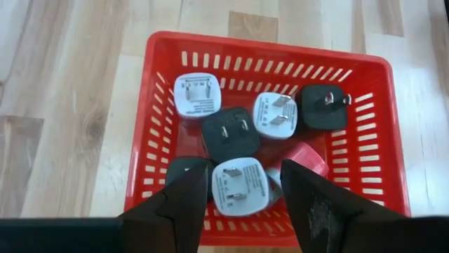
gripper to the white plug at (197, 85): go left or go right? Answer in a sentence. Relative to the gripper, the white plug at (197, 85) is on the left.
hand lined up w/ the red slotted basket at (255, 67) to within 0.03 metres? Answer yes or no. No.
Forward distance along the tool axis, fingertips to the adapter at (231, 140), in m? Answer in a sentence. Depth-wise, along the approach, the adapter at (231, 140) lies in front of the fingers by 0.032 metres.
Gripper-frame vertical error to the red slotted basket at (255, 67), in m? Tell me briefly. It's 0.043 metres up in the gripper's frame.
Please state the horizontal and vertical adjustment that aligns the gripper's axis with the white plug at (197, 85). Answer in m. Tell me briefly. Move 0.029 metres left and 0.032 metres up.
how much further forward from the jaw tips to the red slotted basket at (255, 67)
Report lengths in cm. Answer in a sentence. Measured along the approach axis, the fingertips are short of the red slotted basket at (255, 67) by 5.5 centimetres.
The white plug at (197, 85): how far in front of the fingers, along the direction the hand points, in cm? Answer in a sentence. Counting only the direction the gripper points, the white plug at (197, 85) is ahead of the jaw tips by 5.0 centimetres.
